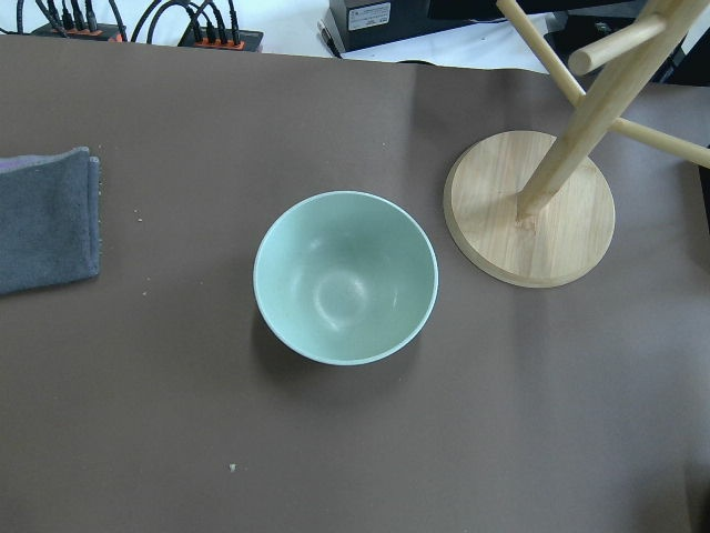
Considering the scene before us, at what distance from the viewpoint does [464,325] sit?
0.417 meters

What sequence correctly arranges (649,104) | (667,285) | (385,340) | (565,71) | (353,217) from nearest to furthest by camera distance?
(565,71), (385,340), (353,217), (667,285), (649,104)

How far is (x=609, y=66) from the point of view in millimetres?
290

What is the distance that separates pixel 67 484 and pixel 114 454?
0.037 metres

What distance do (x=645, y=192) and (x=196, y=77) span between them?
43.3cm

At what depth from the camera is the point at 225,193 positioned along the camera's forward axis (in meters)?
0.454

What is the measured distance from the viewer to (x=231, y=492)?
37.1cm

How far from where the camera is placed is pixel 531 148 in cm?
46.5

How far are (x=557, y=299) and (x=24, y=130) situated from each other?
19.64 inches

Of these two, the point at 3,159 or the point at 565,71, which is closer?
the point at 565,71

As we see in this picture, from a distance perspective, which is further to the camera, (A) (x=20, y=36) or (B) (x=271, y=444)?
(A) (x=20, y=36)

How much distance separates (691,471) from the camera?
0.383 m

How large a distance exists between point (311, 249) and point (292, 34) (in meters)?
0.362

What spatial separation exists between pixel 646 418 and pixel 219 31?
1.898 feet

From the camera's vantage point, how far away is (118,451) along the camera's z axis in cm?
37.9

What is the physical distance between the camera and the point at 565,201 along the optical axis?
0.446 metres

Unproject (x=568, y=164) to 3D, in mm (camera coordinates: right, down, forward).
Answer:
(151, -71, 365)

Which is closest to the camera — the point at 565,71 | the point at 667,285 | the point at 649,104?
the point at 565,71

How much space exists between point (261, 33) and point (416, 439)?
0.500 m

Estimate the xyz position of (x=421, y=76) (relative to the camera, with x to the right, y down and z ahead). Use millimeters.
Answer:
(63, -185, 503)

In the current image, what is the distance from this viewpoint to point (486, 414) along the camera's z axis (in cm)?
39.4

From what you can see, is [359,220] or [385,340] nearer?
[385,340]

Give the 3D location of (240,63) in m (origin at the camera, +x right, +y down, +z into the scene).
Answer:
(-0.114, -0.197, 0.504)
